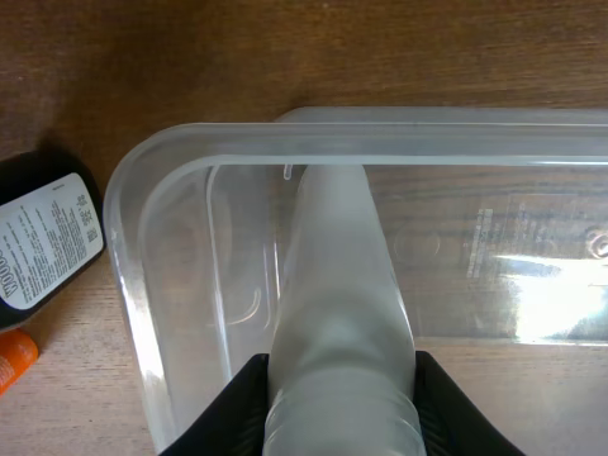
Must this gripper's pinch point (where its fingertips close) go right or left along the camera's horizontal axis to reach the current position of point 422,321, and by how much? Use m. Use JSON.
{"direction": "right", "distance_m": 0.050}

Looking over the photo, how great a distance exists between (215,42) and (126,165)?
0.218 feet

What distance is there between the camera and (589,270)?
0.176m

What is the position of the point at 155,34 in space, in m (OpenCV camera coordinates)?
(-0.055, -0.072, 0.160)

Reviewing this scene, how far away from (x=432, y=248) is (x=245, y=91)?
0.340 ft

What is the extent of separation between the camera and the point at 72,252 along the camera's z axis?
16.5 centimetres

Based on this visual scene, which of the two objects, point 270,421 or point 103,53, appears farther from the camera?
point 103,53

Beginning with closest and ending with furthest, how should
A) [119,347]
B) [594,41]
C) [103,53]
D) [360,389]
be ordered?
[360,389] < [594,41] < [103,53] < [119,347]

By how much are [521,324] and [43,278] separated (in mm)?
203

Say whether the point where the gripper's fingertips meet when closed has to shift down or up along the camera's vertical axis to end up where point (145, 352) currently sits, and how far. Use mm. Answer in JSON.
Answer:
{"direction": "down", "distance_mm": 32}

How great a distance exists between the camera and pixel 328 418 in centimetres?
7.2

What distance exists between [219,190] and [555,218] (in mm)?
148

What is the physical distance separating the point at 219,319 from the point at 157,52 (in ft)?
0.417

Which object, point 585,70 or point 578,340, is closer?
point 585,70

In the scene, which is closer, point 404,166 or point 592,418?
point 404,166

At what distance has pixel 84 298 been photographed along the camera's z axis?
21.4cm

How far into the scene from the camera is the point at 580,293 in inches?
7.15

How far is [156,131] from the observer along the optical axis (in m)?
0.175

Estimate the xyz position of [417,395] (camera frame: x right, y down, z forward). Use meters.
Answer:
(0.022, 0.033, 0.079)

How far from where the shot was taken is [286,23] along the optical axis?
152mm

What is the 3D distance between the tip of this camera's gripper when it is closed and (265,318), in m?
0.120

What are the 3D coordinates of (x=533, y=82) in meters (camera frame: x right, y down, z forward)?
(0.088, -0.056, 0.149)

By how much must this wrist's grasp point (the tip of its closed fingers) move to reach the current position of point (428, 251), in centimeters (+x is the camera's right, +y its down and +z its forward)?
(4.8, -2.3, 8.7)

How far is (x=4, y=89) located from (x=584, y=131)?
234mm

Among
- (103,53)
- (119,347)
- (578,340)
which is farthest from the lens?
(119,347)

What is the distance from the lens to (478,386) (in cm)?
21.1

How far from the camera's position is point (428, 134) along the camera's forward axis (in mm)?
164
